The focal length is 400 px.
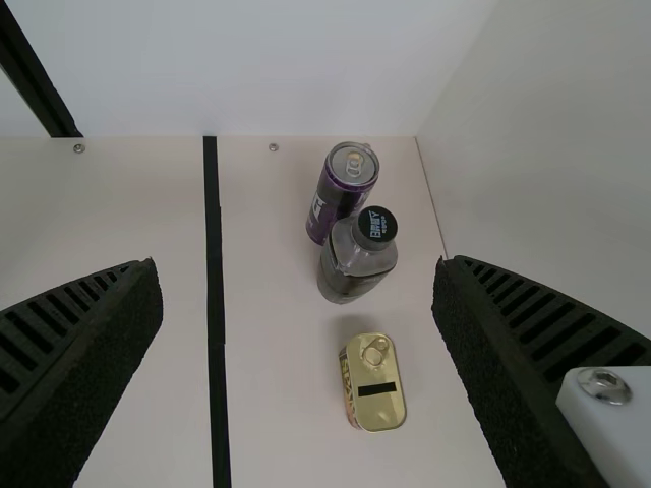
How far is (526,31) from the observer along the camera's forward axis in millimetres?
391

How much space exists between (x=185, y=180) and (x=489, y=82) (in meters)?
0.395

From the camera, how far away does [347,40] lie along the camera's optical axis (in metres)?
0.452

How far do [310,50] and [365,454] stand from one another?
46.1cm

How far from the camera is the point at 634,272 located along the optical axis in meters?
0.302

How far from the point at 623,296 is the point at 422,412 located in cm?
25.2

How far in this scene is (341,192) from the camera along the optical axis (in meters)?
0.405

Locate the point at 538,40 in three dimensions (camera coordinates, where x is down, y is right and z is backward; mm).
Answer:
(-194, 202, -376)

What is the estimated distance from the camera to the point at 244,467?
1.355ft

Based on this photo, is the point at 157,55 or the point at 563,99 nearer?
the point at 563,99

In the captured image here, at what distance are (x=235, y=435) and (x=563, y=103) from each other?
0.458 m

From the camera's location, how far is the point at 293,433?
17.09 inches

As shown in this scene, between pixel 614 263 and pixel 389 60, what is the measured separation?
0.332 meters

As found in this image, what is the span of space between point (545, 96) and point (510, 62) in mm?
68

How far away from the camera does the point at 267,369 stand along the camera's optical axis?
0.456 metres

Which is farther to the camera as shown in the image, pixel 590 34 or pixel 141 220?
pixel 141 220

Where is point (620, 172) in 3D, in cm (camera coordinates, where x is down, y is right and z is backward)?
(-5.5, 22.9, -30.7)

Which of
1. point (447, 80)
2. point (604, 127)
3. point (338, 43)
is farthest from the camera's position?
point (447, 80)

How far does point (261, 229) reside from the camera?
1.724ft

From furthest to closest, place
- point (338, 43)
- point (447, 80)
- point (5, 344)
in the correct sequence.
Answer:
point (447, 80)
point (338, 43)
point (5, 344)

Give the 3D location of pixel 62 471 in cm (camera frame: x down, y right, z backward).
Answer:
(4.0, -4.6, -6.9)

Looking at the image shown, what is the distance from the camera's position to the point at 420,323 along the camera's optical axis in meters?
0.512
